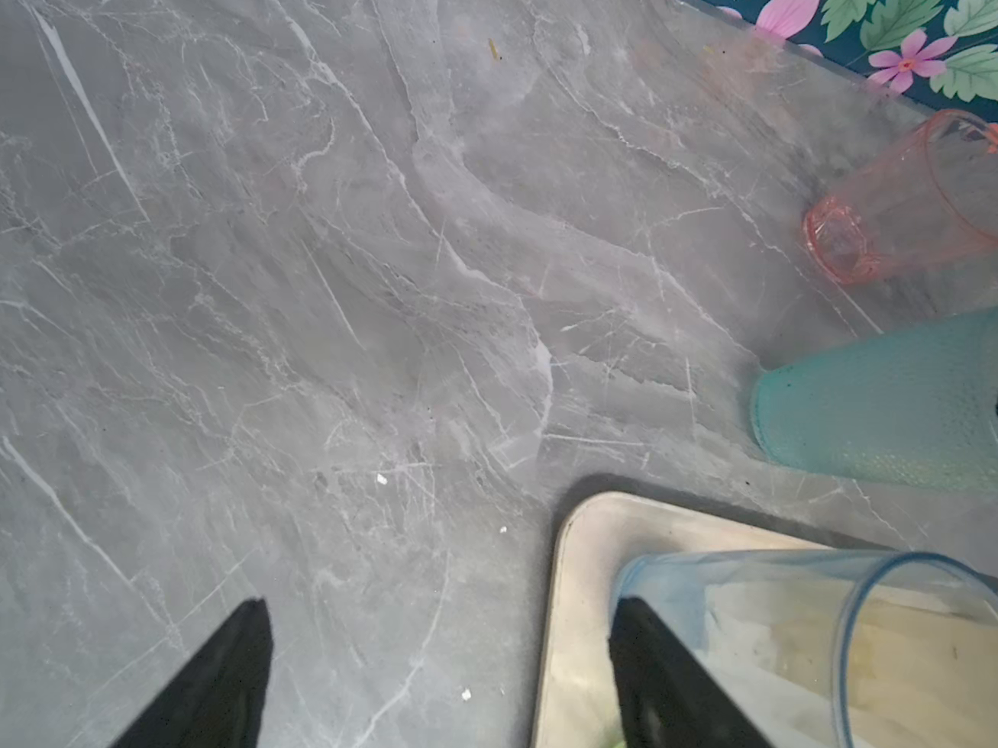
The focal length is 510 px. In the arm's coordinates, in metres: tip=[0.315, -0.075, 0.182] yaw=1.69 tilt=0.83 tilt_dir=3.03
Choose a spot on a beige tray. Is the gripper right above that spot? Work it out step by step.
Beige tray: pixel (621, 527)
Going straight down, the gripper lands at: (356, 567)
Error right in the image ≈ 0.145 m
Error up in the image ≈ 0.017 m
Image right, in the arm's axes = (cos(yaw), sin(yaw)) = (cos(1.69), sin(1.69)) = (-0.119, 0.993)
Image up, in the arm's axes = (-sin(yaw), cos(yaw)) = (-0.993, -0.119)
Move = error right * image right + error up * image up = 0.145 * (-0.119, 0.993) + 0.017 * (-0.993, -0.119) = (-0.034, 0.142) m
Target = tip + move = (0.315, -0.075) + (-0.034, 0.142) = (0.281, 0.067) m
Distance to move = sqrt((-0.034)^2 + 0.142^2) = 0.146 m
Lined up (within 0.02 m)? 0.146 >= 0.02, so no
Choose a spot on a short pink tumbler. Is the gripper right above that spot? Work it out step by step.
Short pink tumbler: pixel (937, 202)
Going straight down, the gripper lands at: (356, 567)
Error right in the image ≈ 0.310 m
Error up in the image ≈ 0.179 m
Image right, in the arm's axes = (cos(yaw), sin(yaw)) = (cos(1.69), sin(1.69)) = (-0.119, 0.993)
Image up, in the arm's axes = (-sin(yaw), cos(yaw)) = (-0.993, -0.119)
Move = error right * image right + error up * image up = 0.310 * (-0.119, 0.993) + 0.179 * (-0.993, -0.119) = (-0.215, 0.287) m
Target = tip + move = (0.315, -0.075) + (-0.215, 0.287) = (0.100, 0.212) m
Distance to move = sqrt((-0.215)^2 + 0.287^2) = 0.359 m
Lined up (within 0.02 m)? 0.359 >= 0.02, so no
